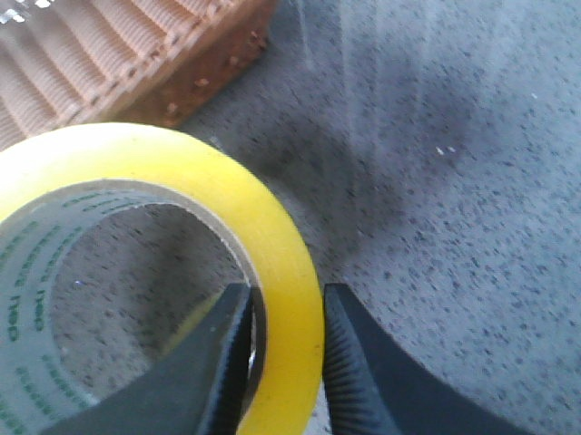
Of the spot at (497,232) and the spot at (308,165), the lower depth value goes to the spot at (497,232).
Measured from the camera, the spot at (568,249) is 20 cm away.
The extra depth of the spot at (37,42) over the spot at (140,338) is 11 cm.
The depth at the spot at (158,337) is 22 cm.
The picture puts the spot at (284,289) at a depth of 10 cm.
